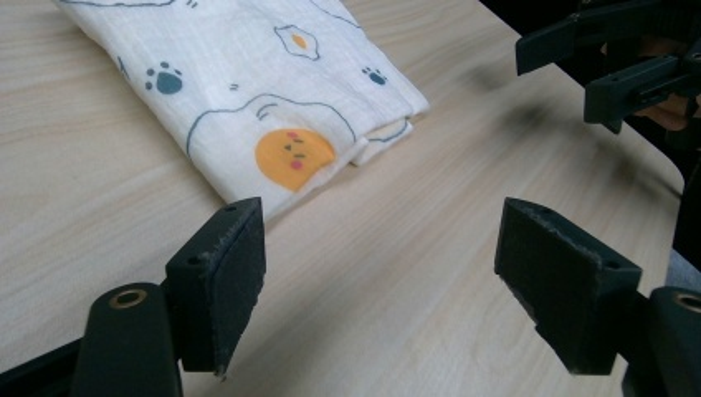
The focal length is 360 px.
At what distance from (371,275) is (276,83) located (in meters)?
0.103

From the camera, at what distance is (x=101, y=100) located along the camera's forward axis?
159 mm

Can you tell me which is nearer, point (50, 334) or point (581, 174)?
point (50, 334)

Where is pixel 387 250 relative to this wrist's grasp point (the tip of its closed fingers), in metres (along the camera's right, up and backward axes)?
(0.008, -0.018, -0.058)

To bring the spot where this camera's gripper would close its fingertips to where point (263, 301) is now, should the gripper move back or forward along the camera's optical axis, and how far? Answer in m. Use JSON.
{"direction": "forward", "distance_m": 0.026}

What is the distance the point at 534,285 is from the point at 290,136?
121 millimetres

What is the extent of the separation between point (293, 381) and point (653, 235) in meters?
0.278

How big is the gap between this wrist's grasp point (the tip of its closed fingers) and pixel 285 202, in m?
0.058

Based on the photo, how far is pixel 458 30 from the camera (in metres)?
0.325

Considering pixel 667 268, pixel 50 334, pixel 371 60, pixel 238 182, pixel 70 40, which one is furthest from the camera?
pixel 667 268

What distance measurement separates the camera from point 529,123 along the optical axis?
28.2cm

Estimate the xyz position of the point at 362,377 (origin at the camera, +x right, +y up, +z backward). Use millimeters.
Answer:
(5, -69, -136)

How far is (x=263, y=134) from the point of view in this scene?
0.165 metres

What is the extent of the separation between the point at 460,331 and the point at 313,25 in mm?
188

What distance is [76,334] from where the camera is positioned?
4.43 inches

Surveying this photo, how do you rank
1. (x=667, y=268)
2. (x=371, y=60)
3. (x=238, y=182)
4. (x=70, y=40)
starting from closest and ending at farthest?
(x=238, y=182) < (x=70, y=40) < (x=371, y=60) < (x=667, y=268)

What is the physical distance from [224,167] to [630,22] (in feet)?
0.844

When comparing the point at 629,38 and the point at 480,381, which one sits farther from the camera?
the point at 629,38

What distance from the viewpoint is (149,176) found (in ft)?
0.488

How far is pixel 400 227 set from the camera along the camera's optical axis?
0.181 m

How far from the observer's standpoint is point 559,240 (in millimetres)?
75

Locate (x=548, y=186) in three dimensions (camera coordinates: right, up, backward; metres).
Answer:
(0.137, 0.008, -0.245)

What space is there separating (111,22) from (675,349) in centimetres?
20.5

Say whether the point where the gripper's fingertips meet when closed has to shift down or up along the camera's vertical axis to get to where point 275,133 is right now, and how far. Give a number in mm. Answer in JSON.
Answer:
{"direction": "up", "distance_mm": 37}

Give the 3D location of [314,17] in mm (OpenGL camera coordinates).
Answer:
(-21, 112, -221)

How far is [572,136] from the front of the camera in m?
0.295

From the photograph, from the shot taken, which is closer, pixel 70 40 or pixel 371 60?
pixel 70 40
